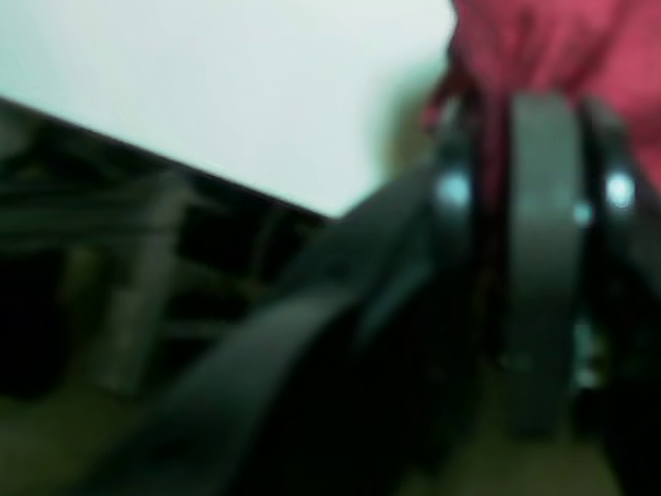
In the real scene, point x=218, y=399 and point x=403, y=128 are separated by 98 mm, point to point.
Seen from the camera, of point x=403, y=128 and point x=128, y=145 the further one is point x=128, y=145.
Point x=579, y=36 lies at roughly 129 mm from the camera.
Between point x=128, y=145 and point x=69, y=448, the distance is 1022 mm.
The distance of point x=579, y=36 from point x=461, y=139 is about 40 mm.
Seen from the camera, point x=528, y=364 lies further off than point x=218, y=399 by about 30 mm.
